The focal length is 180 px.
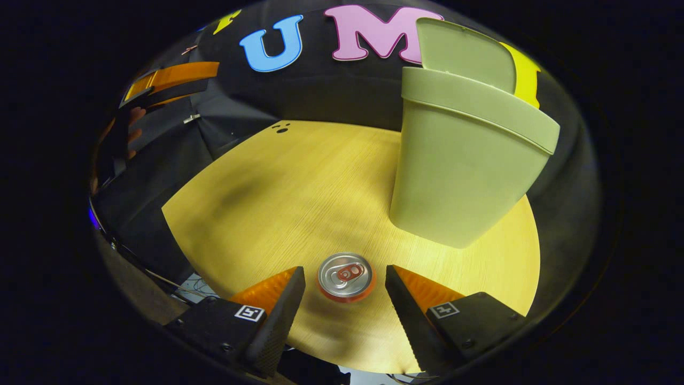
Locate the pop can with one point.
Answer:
[346,276]

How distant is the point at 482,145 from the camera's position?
118mm

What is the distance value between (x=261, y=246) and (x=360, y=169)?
306 mm

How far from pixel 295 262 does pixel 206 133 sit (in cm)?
90.7

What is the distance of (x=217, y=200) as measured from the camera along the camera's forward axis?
0.386 metres

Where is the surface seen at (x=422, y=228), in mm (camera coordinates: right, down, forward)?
(135, 57, 263)

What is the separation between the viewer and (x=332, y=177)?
410mm

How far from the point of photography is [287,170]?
44.9 centimetres

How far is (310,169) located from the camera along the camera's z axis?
44.0 cm

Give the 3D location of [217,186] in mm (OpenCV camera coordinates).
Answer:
(-392, -41, 429)

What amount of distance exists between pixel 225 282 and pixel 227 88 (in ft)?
3.094

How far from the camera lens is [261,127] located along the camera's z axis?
2.552 feet

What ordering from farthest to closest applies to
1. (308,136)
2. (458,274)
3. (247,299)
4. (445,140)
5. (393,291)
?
1. (308,136)
2. (458,274)
3. (445,140)
4. (393,291)
5. (247,299)

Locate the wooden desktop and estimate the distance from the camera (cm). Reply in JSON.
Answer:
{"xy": [299, 192], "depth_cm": 38.2}

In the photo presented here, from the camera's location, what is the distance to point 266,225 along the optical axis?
12.62 inches

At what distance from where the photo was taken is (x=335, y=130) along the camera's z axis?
614mm

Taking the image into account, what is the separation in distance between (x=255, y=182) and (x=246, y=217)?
133 mm

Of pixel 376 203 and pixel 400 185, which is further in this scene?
pixel 376 203

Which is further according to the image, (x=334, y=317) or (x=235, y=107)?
(x=235, y=107)

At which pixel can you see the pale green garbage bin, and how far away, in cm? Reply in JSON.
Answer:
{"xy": [459, 176], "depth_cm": 16.2}
